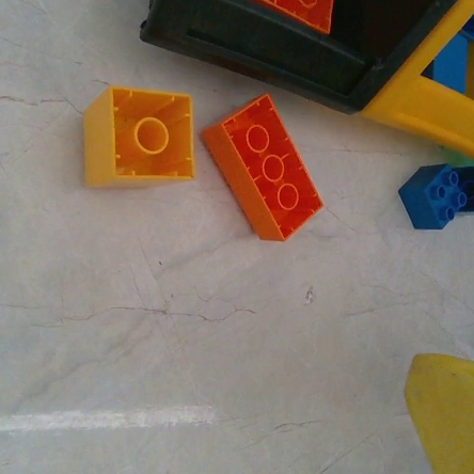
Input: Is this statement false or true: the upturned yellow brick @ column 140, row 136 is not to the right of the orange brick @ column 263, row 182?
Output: true
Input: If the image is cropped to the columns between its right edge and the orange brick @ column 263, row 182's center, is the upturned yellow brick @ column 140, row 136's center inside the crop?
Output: no
